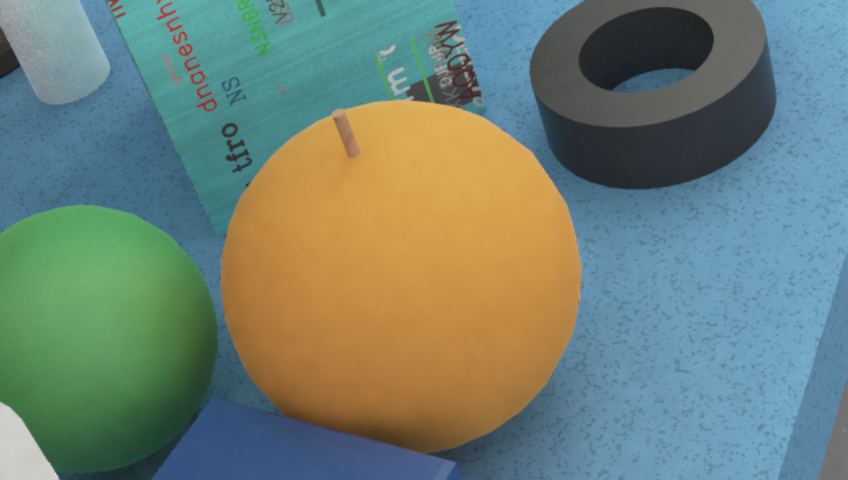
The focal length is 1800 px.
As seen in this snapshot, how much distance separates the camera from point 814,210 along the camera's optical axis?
1.292ft

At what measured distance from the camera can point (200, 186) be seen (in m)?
0.430

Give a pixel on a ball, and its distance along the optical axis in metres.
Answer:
(101, 335), 0.356 metres

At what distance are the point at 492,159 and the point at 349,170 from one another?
27mm

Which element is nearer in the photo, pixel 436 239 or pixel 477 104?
pixel 436 239

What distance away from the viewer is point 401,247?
328 millimetres

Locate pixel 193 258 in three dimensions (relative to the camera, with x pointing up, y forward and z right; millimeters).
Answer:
(-5, 439, -56)

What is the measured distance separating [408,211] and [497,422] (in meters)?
0.049

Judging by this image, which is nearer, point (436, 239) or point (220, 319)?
point (436, 239)

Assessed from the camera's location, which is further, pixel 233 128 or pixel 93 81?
pixel 93 81

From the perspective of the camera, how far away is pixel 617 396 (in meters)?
0.369

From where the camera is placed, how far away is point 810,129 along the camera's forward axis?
0.413m

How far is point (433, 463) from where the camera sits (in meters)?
0.326

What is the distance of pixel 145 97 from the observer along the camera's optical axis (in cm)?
49.5

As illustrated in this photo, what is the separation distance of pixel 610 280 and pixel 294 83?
0.090 metres

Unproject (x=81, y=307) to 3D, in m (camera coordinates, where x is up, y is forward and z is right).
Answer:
(-0.013, 0.356, -0.068)

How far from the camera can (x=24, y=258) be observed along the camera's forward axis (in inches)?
14.25

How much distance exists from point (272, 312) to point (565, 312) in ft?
0.186
